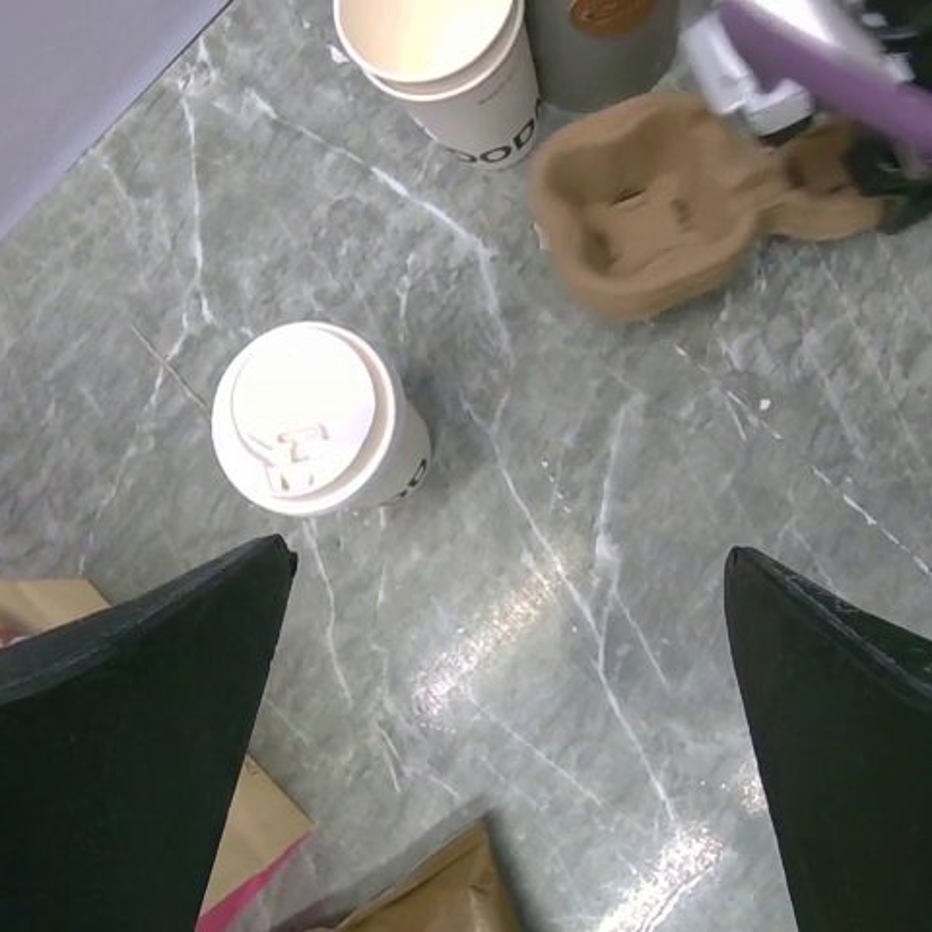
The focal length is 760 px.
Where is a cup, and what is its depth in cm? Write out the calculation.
Position in the image: (317, 432)
Edges: (212, 435), (409, 402)
Size in pixels = sqrt((409 - 212)^2 + (435 - 402)^2) = 200 px
Physical size ≈ 9.1 cm
Depth = focal length * physical size / size in pixels = 760 * 9.1 / 200 = 34.6 cm
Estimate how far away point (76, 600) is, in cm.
44.0
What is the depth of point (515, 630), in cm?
43.0
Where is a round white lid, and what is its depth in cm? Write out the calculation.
Position in the image: (305, 393)
Edges: (241, 443), (366, 369)
Size in pixels = sqrt((366 - 241)^2 + (443 - 369)^2) = 145 px
Physical size ≈ 6.6 cm
Depth = focal length * physical size / size in pixels = 760 * 6.6 / 145 = 34.6 cm
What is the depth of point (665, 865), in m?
0.402
